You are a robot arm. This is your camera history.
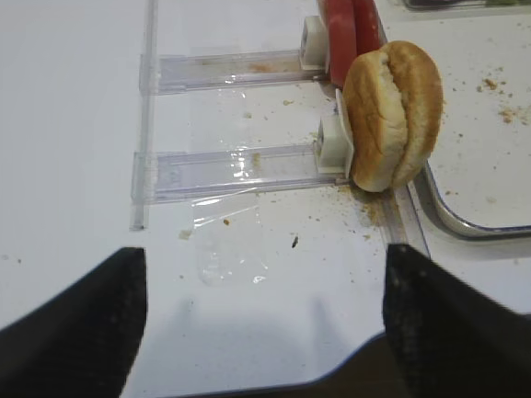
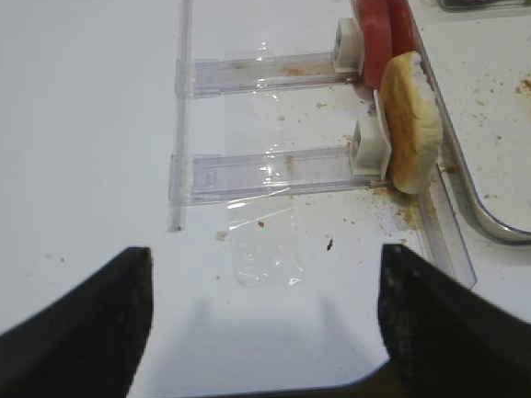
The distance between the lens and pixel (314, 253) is 29.5 cm.
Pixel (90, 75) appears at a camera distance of 38.9 cm.
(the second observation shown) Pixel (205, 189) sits 32.4 cm from the camera.
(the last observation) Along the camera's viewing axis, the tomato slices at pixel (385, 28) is 30.7 cm out.
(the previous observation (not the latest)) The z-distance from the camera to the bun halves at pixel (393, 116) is 24.6 cm.
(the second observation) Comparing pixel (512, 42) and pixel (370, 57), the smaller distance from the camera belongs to pixel (370, 57).
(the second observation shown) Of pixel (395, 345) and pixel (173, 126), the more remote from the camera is pixel (173, 126).
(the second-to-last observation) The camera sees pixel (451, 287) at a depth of 9.3 cm.
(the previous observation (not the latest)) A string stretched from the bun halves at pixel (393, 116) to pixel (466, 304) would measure 17.6 cm.
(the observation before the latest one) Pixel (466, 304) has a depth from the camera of 8.6 cm.
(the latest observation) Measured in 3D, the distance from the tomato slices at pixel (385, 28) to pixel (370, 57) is 2.2 cm.
